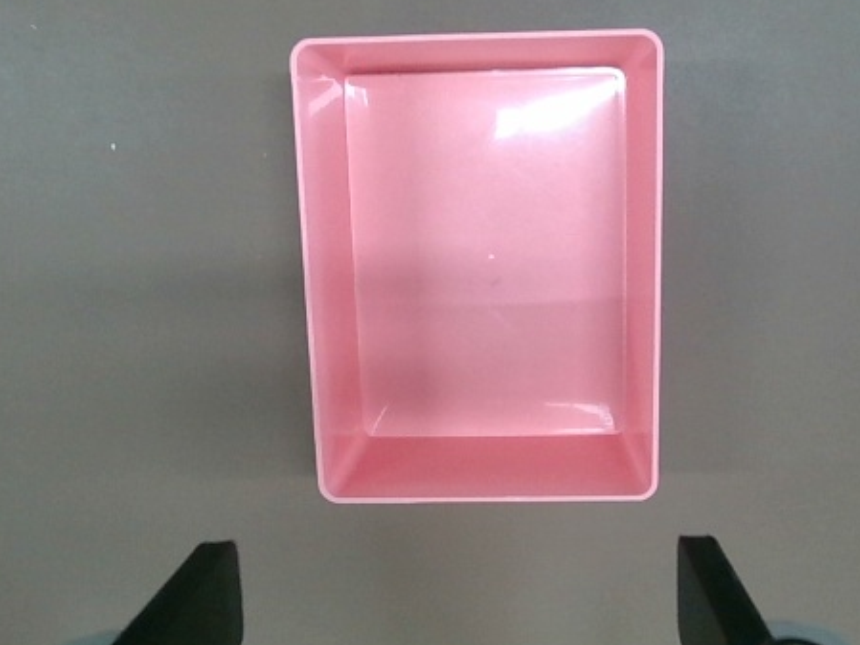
The distance separating the pink bin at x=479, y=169 from the fingertips is 45 cm.
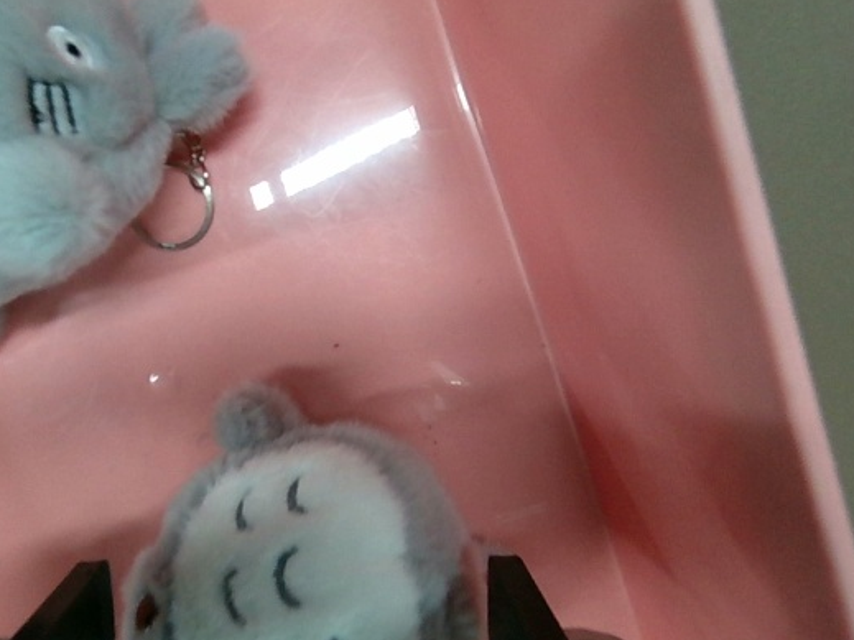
The distance separating the plush toy at x=303, y=594 from the fingertips is 3 cm.
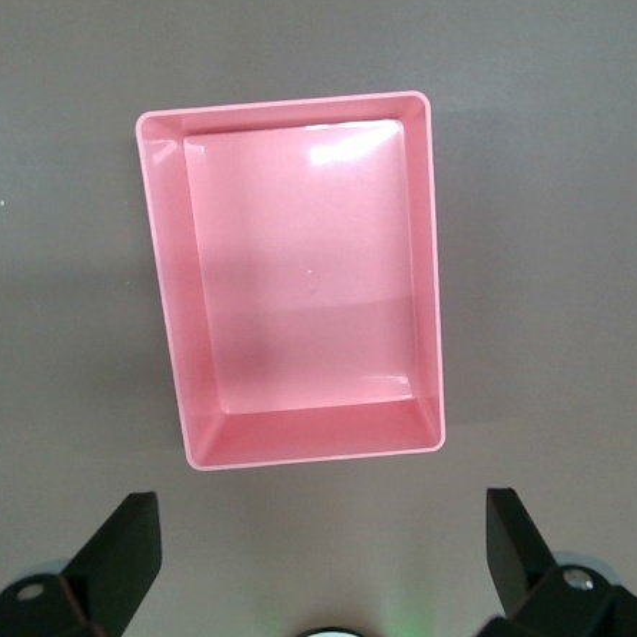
The distance separating the pink bin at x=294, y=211 from the fingertips is 43 cm.
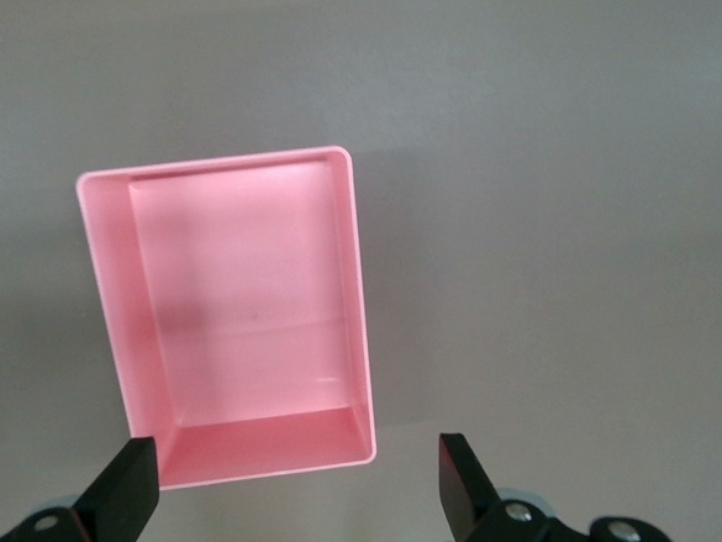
The distance separating the pink bin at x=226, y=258 from the fingertips is 39 cm.
